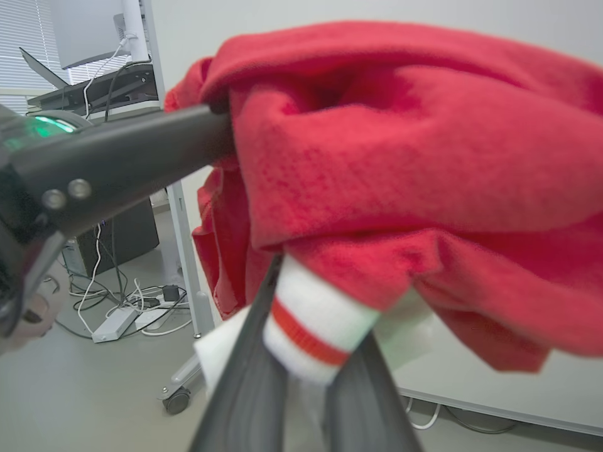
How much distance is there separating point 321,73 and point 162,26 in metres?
0.810

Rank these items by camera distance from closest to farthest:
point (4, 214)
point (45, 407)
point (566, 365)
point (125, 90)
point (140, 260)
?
point (4, 214) < point (566, 365) < point (45, 407) < point (125, 90) < point (140, 260)

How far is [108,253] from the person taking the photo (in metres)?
1.764

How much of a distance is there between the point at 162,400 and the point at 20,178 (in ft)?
2.800

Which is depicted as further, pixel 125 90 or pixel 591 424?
pixel 125 90

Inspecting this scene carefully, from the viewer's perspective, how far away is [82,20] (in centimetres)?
107.9

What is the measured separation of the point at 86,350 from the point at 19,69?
1828 mm

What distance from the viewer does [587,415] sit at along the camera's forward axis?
52.3 centimetres

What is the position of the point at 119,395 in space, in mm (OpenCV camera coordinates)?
(-503, 469, 840)

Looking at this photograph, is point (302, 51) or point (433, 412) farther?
point (433, 412)

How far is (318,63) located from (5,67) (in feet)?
8.384

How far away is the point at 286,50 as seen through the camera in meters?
0.066

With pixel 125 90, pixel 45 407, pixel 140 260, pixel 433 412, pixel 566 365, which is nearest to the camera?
pixel 566 365

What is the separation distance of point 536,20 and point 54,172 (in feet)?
1.946

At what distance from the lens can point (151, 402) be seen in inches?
31.90

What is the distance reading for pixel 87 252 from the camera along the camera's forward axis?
1.676 m

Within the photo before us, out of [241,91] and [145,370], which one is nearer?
[241,91]

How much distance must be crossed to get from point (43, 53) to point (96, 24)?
1.193m

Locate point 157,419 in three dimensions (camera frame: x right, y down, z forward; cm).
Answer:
(-35.5, 48.0, 75.4)

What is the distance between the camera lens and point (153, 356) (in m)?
1.002

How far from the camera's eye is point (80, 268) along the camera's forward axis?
168.0 cm

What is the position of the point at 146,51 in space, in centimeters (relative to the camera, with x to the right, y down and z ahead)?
(-50.4, -56.5, 98.5)

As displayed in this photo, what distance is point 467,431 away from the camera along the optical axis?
0.640 m
